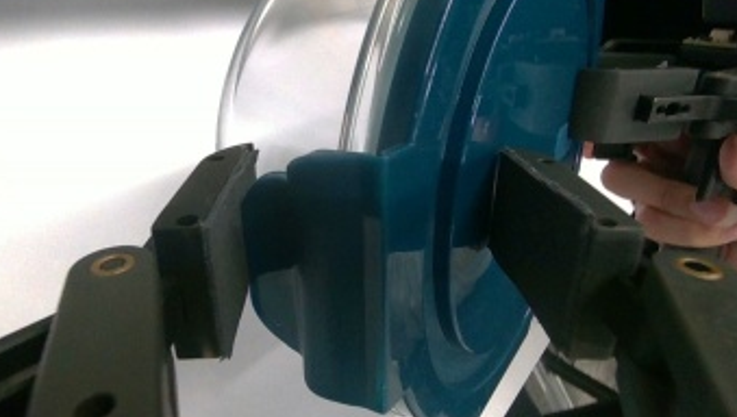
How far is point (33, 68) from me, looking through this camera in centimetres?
Estimated at 16.2cm.

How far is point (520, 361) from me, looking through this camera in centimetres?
Estimated at 30.4cm.

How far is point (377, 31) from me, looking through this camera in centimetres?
Estimated at 9.0cm.

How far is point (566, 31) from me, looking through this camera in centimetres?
Estimated at 14.8cm.

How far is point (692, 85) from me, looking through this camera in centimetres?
Estimated at 16.8cm.

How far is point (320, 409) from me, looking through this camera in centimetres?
Estimated at 19.8cm.

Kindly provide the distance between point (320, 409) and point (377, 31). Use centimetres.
Looks like 16.1cm.

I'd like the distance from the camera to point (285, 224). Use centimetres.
Depth: 9.4cm.

